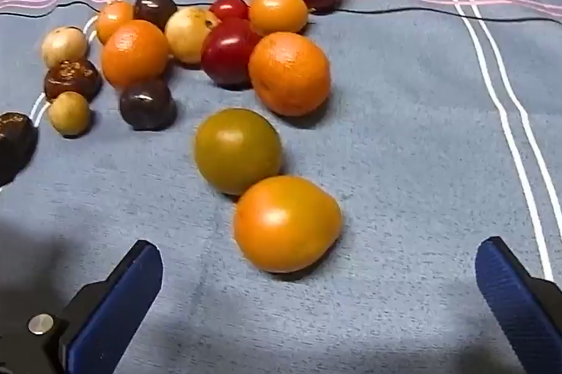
which is narrower irl: the small orange fruit seen at column 289, row 70 or the dark fruit seen at column 149, row 106?
A. the dark fruit B. the small orange fruit
A
Which way across the photo must the yellow-green fruit seen at column 238, row 147 be dragged so that it reaches the dark fruit seen at column 149, row 106? Pick right or left.
A. right B. left
B
In the photo, is the small orange fruit seen at column 289, row 70 right or left of the dark fruit seen at column 149, row 106?
A. left B. right
B
